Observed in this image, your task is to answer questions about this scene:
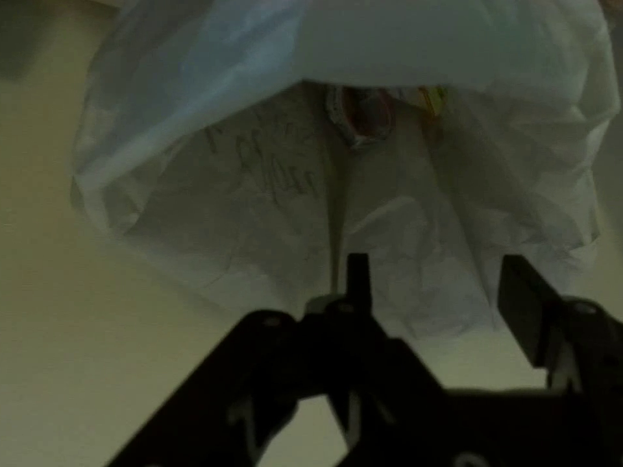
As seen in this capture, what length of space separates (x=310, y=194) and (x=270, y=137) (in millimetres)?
53

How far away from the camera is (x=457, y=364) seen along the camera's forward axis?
1.395 feet

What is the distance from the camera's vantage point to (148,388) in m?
0.345

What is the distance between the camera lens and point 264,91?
0.130m

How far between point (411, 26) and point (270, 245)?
0.794 ft

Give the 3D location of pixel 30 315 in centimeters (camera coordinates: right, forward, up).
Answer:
(-18.9, 33.7, -5.5)

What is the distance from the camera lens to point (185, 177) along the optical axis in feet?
1.063

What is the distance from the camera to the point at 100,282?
35.6 centimetres

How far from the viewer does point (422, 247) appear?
35.4cm

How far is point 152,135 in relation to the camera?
0.145m

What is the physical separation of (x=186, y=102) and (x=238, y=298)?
229mm

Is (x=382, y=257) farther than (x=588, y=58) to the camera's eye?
Yes

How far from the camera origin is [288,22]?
0.393 feet

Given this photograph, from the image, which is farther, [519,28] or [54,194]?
[54,194]

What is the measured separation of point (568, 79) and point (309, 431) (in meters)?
0.339

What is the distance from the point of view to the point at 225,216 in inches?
13.26

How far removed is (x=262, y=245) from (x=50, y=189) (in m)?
0.160

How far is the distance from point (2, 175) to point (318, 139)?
22.9 centimetres

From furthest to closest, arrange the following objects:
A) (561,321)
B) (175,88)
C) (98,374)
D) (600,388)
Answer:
(98,374), (175,88), (561,321), (600,388)

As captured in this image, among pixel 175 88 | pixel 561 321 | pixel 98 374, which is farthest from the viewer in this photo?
pixel 98 374

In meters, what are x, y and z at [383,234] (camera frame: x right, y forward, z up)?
(0.056, 0.363, -0.001)

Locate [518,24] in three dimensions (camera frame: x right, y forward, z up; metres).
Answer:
(0.056, 0.125, 0.056)

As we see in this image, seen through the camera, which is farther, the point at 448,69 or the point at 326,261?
the point at 326,261
